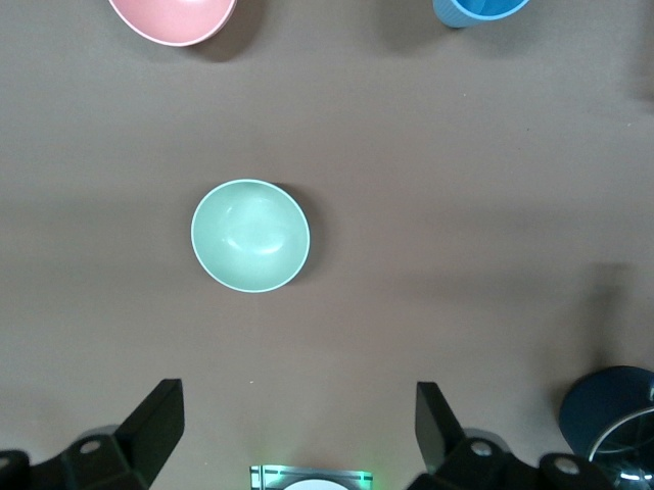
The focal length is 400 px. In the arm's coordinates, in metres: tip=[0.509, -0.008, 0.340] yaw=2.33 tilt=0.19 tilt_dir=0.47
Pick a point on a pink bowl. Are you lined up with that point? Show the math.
Pink bowl: at (171, 22)
Going straight down, the gripper lands at: (332, 212)
Offset right in the picture ≈ -0.170 m
Offset up in the picture ≈ 0.212 m
Picture right, in the arm's axes = (cos(yaw), sin(yaw)) = (cos(2.33), sin(2.33)) = (-0.688, 0.725)
Picture up, in the arm's axes = (-sin(yaw), cos(yaw)) = (-0.725, -0.688)
Move = offset right × picture right + offset up × picture up = -0.170 × (-0.688, 0.725) + 0.212 × (-0.725, -0.688) = (-0.037, -0.269) m
Target = tip + move = (0.509, -0.008) + (-0.037, -0.269) = (0.472, -0.277) m
Distance to move = √((-0.037)² + (-0.269)²) = 0.272 m
Lined up (within 0.02 m)? 0.272 ≥ 0.02, so no
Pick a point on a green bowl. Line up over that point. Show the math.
Green bowl: at (248, 227)
Going straight down, the gripper lands at: (332, 212)
Offset right in the picture ≈ -0.106 m
Offset up in the picture ≈ -0.018 m
Picture right, in the arm's axes = (cos(yaw), sin(yaw)) = (cos(2.33), sin(2.33)) = (-0.688, 0.725)
Picture up, in the arm's axes = (-sin(yaw), cos(yaw)) = (-0.725, -0.688)
Move = offset right × picture right + offset up × picture up = -0.106 × (-0.688, 0.725) + (-0.018) × (-0.725, -0.688) = (0.086, -0.064) m
Target = tip + move = (0.509, -0.008) + (0.086, -0.064) = (0.595, -0.072) m
Distance to move = √(0.086² + (-0.064)²) = 0.107 m
Lined up already (within 0.02 m)? 0.107 ≥ 0.02, so no
